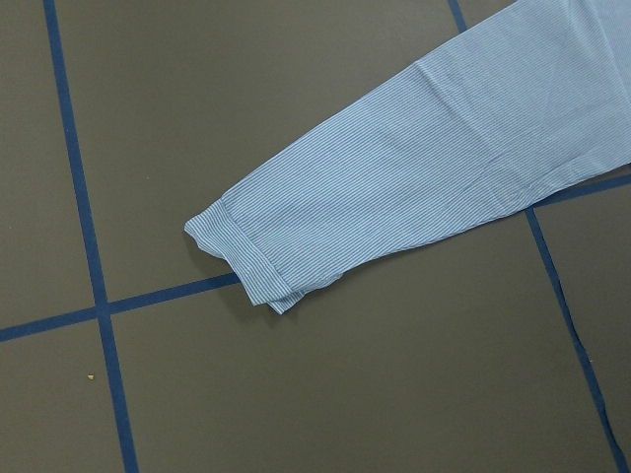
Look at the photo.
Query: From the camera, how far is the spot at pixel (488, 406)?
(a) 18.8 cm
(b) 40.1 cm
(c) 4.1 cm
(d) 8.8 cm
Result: b
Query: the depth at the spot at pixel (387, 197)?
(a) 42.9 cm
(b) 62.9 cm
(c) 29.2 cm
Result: a
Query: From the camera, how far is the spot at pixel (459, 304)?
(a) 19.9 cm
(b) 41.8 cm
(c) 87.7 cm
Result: b
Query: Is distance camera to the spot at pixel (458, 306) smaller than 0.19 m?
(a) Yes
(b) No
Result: b
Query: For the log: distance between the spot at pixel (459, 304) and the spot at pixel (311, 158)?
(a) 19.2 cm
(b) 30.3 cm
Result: a
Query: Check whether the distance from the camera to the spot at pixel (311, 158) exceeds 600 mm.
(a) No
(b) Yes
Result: a
